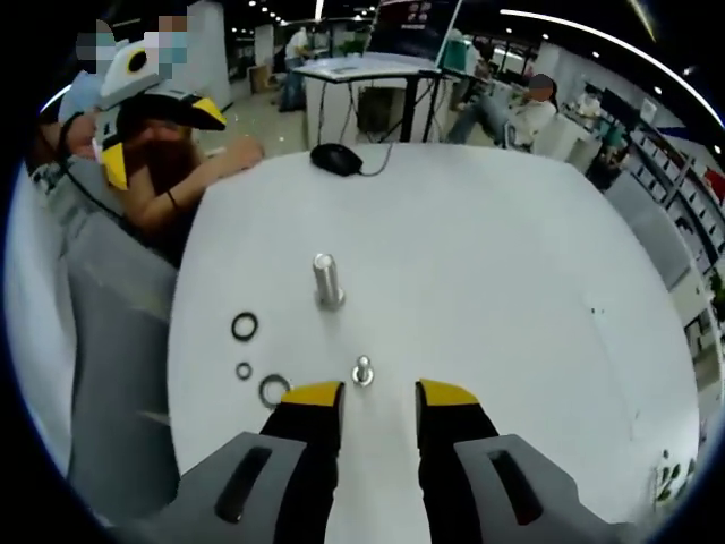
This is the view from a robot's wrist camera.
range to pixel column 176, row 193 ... 35 centimeters.
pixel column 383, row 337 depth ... 24 centimeters.
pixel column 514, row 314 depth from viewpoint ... 26 centimeters.
